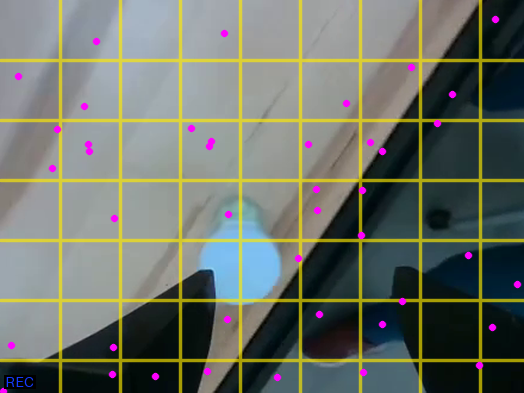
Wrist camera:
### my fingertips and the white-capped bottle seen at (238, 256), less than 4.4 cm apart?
yes

